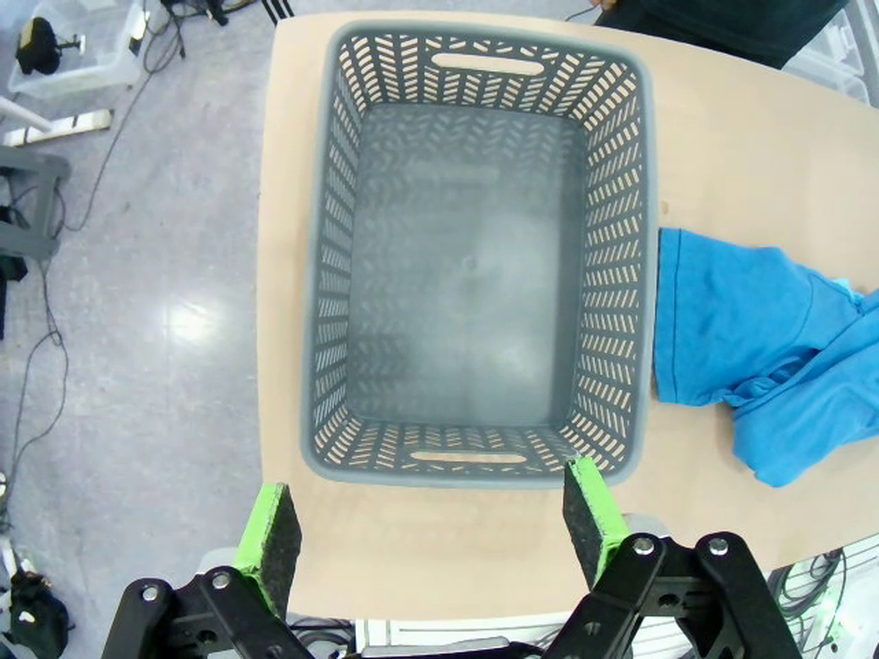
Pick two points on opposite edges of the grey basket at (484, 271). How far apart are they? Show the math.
True span ≈ 22.0 cm
Edge pixels: (310, 247), (655, 266)
Span in the image = sqrt((655 - 310)^2 + (266 - 247)^2) = 346 px
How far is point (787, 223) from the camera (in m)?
0.432
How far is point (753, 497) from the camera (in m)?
0.450
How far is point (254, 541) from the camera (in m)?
0.101
